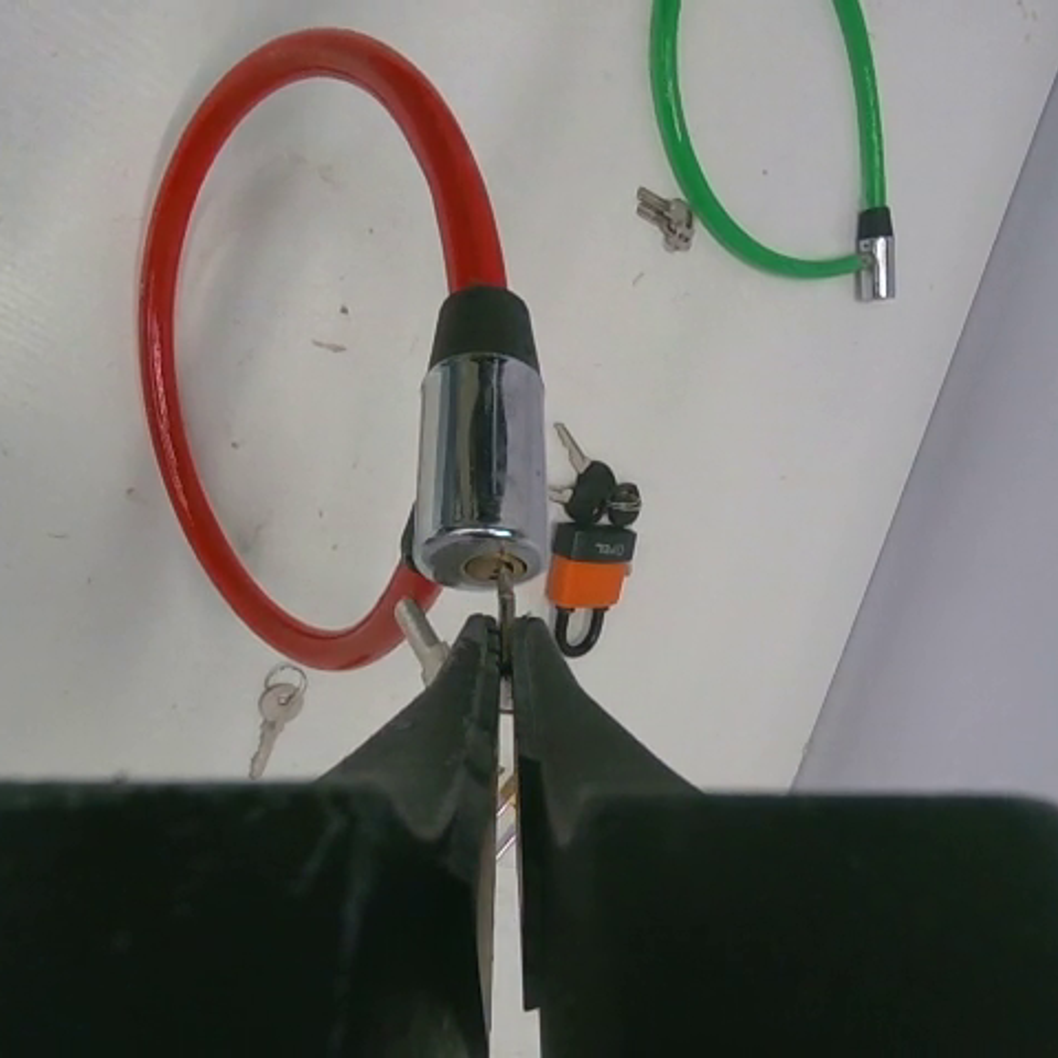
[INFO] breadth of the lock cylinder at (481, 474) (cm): 2.3
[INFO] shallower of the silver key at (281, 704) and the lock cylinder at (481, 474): lock cylinder
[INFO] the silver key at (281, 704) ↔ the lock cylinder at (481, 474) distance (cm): 25.7
